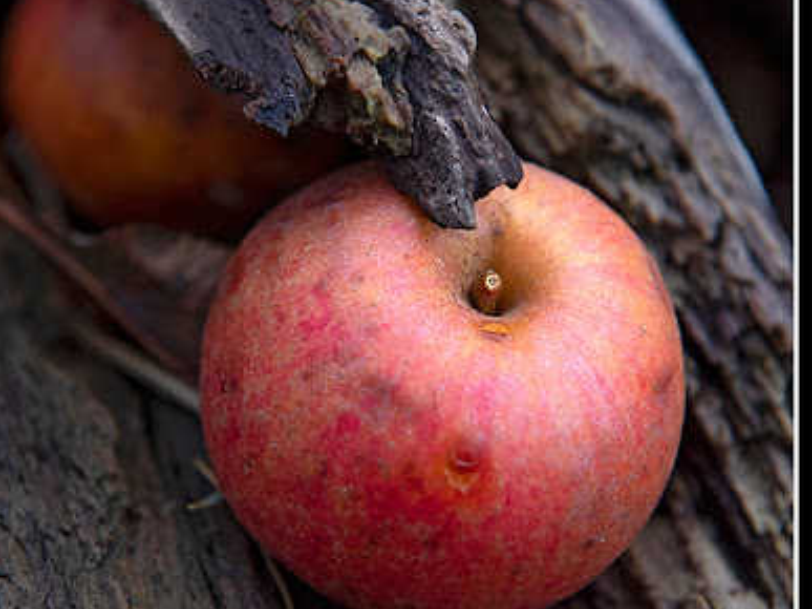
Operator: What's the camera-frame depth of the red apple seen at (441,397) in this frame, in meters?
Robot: Relative to the camera, the red apple seen at (441,397) sits at a depth of 0.191 m.
